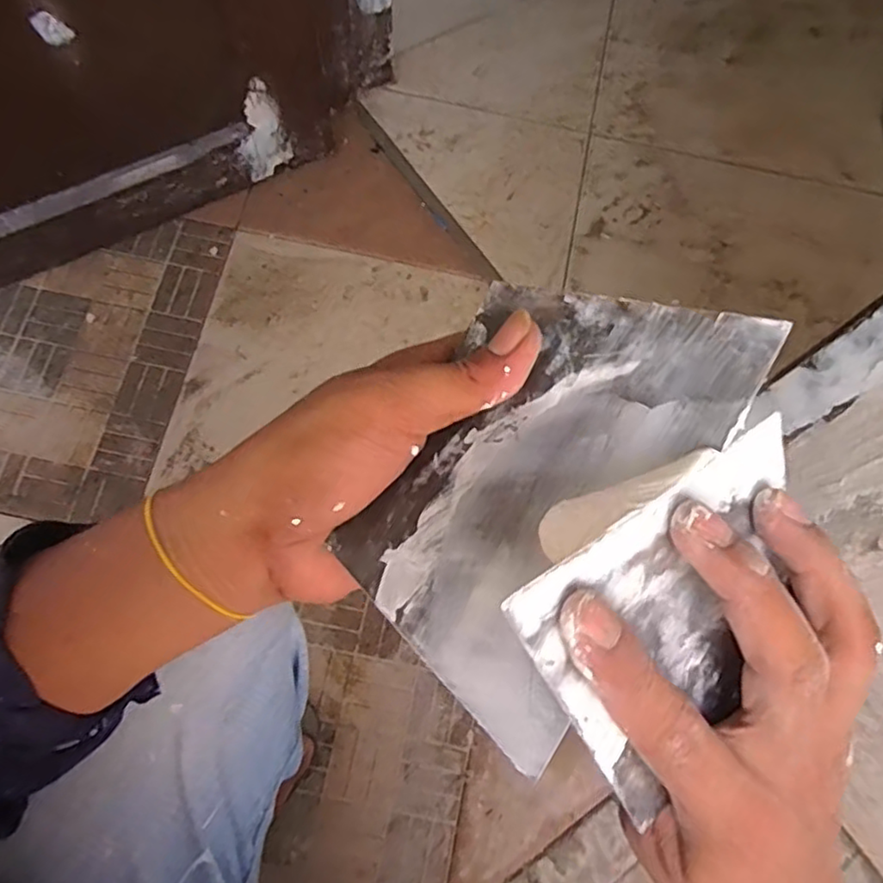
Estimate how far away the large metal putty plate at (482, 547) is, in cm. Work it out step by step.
Opposite edges: (789, 321), (529, 778)
Physical size ≈ 16.9 cm
Size in pixels = √((789 − 529)² + (778 − 321)²) = 526 px
Focal length ≈ 650 px
Depth = focal length × physical size ÷ size in pixels = 650 × 16.9 ÷ 526 = 20.9 cm
